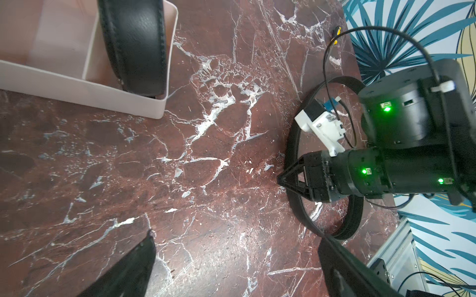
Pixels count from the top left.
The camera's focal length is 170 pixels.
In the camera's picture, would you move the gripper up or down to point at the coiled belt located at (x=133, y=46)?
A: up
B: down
A: up
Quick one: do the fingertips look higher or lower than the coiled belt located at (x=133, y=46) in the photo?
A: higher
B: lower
B: lower
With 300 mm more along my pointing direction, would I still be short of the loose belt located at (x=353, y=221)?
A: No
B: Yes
A: No
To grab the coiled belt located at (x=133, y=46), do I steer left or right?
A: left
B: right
A: left
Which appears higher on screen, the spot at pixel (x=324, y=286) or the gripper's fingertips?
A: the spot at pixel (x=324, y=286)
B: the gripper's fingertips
B: the gripper's fingertips
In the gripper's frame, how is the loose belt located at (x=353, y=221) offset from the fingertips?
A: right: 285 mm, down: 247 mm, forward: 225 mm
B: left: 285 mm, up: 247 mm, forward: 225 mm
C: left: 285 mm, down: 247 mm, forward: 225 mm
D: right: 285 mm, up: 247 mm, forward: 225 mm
A: right: 285 mm, down: 247 mm, forward: 225 mm
